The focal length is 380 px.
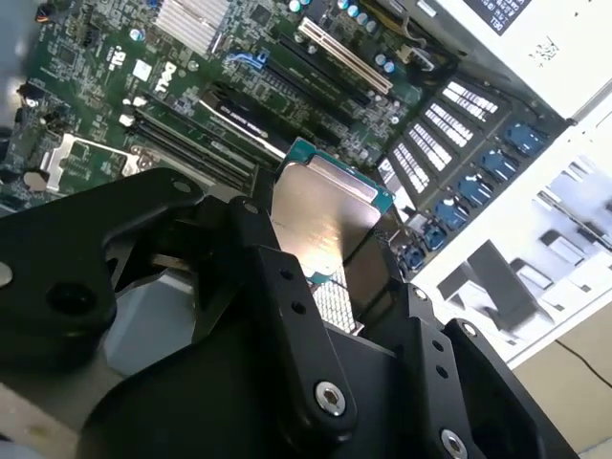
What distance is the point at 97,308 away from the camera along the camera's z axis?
0.204 ft

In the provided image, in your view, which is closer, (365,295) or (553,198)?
(365,295)

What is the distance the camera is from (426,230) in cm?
26.0

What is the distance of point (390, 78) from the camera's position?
0.312 meters

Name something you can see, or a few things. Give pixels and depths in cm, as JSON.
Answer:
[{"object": "cpu", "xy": [320, 220], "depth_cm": 14.6}]

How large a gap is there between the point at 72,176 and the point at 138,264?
31.8 cm

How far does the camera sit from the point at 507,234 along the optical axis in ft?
1.382

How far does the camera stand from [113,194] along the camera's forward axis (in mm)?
90

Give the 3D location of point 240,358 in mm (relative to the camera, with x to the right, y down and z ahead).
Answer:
(-12, 25, 72)

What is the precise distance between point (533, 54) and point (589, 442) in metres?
3.071

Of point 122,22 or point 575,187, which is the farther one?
point 575,187

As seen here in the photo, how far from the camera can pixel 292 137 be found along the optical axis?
33.9cm

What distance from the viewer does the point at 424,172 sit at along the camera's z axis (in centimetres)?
27.4

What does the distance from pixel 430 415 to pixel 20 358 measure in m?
0.068

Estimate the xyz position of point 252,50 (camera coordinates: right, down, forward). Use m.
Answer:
(-0.042, -0.143, 0.300)

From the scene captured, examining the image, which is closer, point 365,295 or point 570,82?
point 365,295

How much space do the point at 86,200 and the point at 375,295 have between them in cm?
9.1

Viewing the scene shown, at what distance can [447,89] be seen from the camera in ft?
1.001
